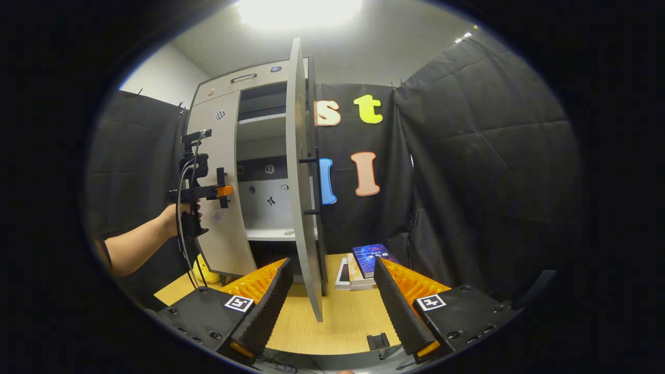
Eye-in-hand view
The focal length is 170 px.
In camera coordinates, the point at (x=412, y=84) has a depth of 76.5 cm.
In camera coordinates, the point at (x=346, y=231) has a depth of 108.4 cm.
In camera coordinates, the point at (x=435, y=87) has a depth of 58.1 cm.
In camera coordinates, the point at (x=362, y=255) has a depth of 76.2 cm.
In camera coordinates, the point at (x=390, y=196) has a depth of 108.6 cm.
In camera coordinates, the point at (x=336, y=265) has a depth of 86.8 cm.
